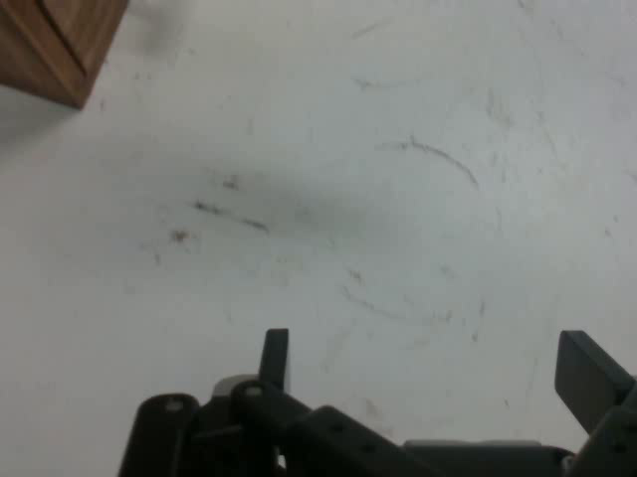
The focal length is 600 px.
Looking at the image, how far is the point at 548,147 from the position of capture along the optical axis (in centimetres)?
39.6

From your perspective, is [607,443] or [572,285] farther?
[572,285]

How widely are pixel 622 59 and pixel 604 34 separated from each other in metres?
0.021

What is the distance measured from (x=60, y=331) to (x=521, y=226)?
11.09 inches

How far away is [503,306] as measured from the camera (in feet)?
1.206

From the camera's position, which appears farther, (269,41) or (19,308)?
(269,41)

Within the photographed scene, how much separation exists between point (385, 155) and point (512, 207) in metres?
0.087

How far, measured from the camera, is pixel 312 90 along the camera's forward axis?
1.276ft

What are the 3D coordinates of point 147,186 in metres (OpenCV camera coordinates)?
(-0.103, -0.031, 0.362)

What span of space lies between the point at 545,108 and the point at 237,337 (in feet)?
0.821

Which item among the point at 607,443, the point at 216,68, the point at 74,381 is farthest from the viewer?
the point at 216,68

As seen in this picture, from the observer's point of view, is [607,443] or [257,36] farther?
[257,36]

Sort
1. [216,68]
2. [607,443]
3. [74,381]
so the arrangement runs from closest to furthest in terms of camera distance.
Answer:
[607,443] < [74,381] < [216,68]

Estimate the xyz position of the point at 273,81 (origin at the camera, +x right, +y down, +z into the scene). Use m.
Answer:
(-0.030, -0.100, 0.387)

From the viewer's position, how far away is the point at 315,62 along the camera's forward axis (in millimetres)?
394

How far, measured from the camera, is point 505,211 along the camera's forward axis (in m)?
0.383

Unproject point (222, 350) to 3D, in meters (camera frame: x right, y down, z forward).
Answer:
(-0.055, 0.065, 0.345)

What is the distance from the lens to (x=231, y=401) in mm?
128

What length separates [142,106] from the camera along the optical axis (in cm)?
37.3

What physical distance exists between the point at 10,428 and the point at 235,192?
178 mm

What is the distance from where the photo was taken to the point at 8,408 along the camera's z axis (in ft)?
1.074

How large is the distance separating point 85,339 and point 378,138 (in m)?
0.213

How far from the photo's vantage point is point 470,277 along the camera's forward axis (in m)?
0.370
